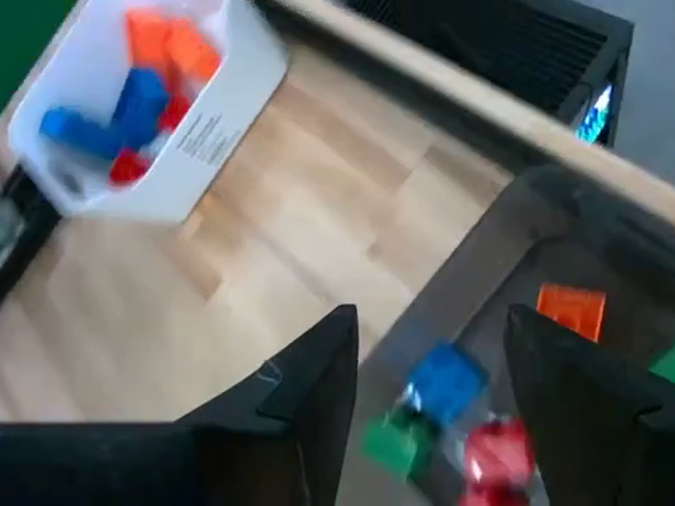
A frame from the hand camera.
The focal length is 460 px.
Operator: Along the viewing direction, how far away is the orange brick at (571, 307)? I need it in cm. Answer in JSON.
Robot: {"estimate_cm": 23.2}
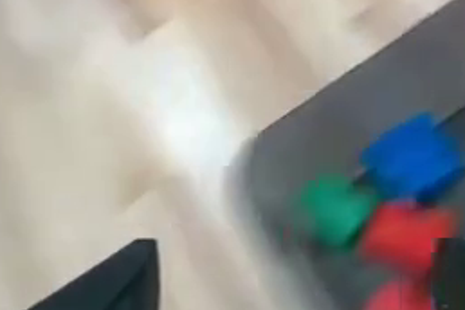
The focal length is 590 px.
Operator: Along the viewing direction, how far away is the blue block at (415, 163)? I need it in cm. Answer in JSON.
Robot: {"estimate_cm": 27.1}
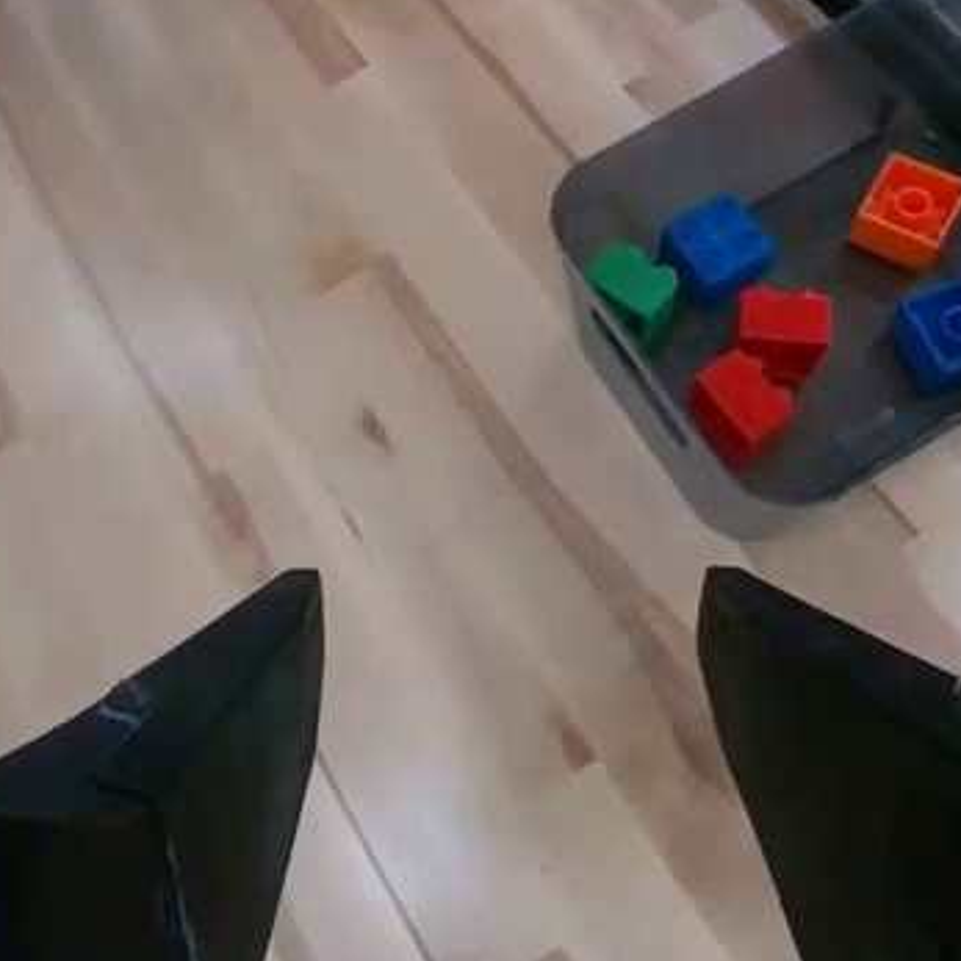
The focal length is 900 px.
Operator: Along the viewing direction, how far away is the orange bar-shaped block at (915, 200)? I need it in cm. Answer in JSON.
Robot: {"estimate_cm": 34.7}
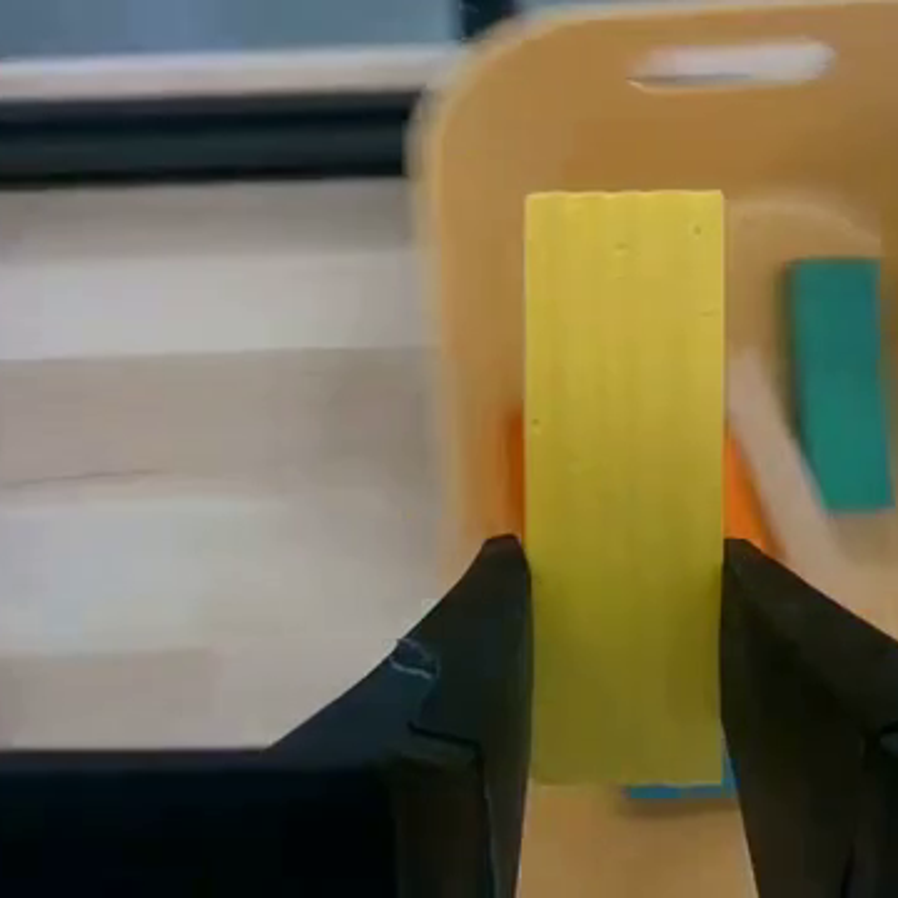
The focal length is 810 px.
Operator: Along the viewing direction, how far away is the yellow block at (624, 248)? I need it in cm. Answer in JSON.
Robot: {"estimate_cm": 8.9}
